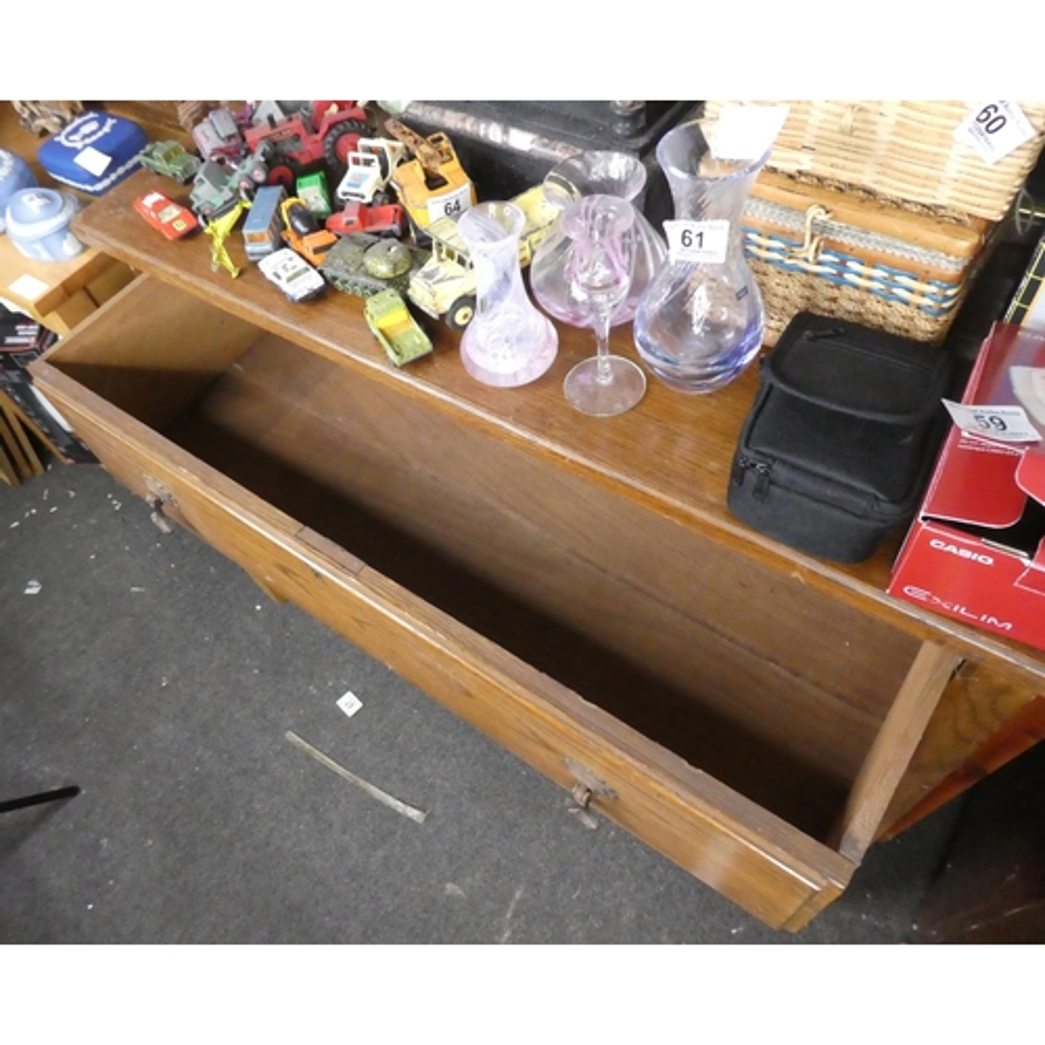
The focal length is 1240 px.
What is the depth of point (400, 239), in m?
1.088
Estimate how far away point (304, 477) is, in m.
1.269
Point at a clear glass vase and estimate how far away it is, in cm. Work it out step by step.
Position in the image: (703, 266)
Edge pixels: (697, 391), (711, 120)
Apparent size = √((711 − 697)² + (391 − 120)²) = 271 px
True size ≈ 20.5 cm
Distance from the camera = focal length × true size / apparent size = 1240 × 20.5 / 271 = 93.8 cm
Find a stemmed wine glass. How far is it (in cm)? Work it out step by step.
Position in the image: (602, 299)
Edge pixels: (598, 195), (605, 416)
Apparent size = √((605 − 598)² + (416 − 195)²) = 221 px
True size ≈ 17.3 cm
Distance from the camera = focal length × true size / apparent size = 1240 × 17.3 / 221 = 97.1 cm
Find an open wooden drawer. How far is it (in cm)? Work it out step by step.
Position in the image: (523, 596)
Edge pixels: (72, 339), (880, 803)
Apparent size = √((880 − 72)² + (803 − 339)²) = 932 px
True size ≈ 84.2 cm
Distance from the camera = focal length × true size / apparent size = 1240 × 84.2 / 932 = 112.0 cm
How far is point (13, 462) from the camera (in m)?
1.614
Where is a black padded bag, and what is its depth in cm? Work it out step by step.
Position in the image: (839, 437)
Edge pixels: (788, 546), (887, 333)
Apparent size = √((887 − 788)² + (546 − 333)²) = 235 px
True size ≈ 16.1 cm
Distance from the camera = focal length × true size / apparent size = 1240 × 16.1 / 235 = 85.0 cm
